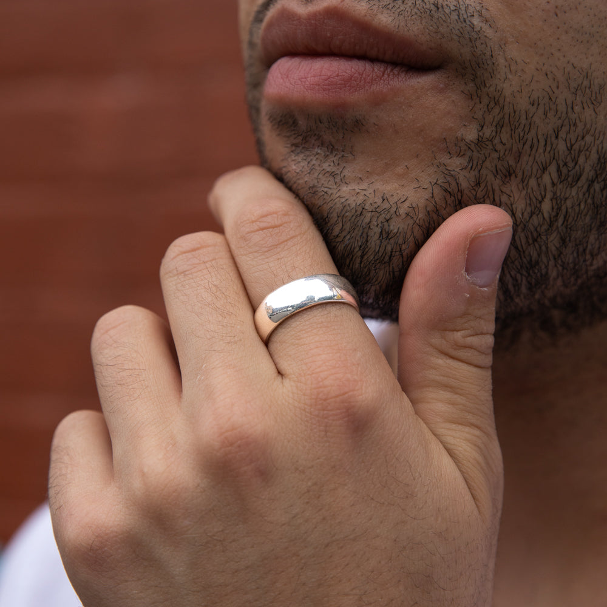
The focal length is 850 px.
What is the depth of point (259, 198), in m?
0.197
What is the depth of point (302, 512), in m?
0.166
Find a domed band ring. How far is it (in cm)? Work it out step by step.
Position in the image: (302, 299)
Opposite edges: (254, 317), (348, 282)
Size in pixels = √((348 − 254)² + (317 − 282)²) = 100 px
Actual size ≈ 2.1 cm
Distance = focal length × actual size / size in pixels = 850 × 2.1 / 100 = 17.9 cm
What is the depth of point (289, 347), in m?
0.175
